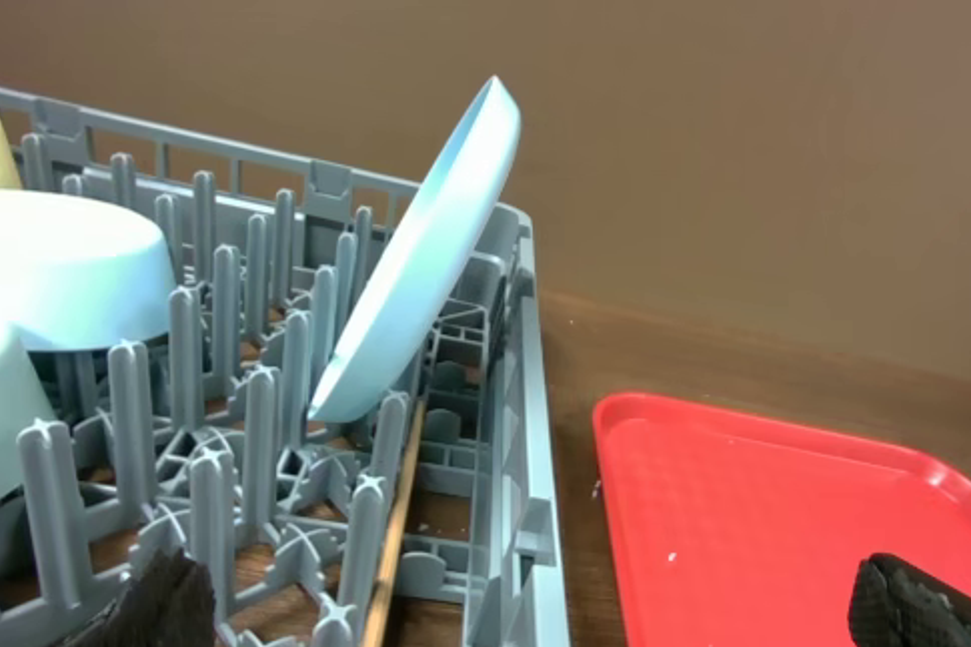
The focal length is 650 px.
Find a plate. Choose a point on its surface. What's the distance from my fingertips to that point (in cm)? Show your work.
Where the fingertips would meet: pixel (526, 592), depth ≈ 9.5 cm
Plate: pixel (417, 253), depth ≈ 23.4 cm
Forward = object depth - fingertip depth = 23.4 - 9.5 = 13.9 cm
Right of the fingertips ≈ -4.1 cm
Down from the fingertips ≈ -7.3 cm
Distance = sqrt(forward^2 + right^2 + down^2) = sqrt(13.9^2 + (-4.1)^2 + (-7.3)^2) = 16.2 cm
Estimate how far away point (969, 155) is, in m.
0.57
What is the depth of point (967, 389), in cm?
66.7
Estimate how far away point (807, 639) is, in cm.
32.4
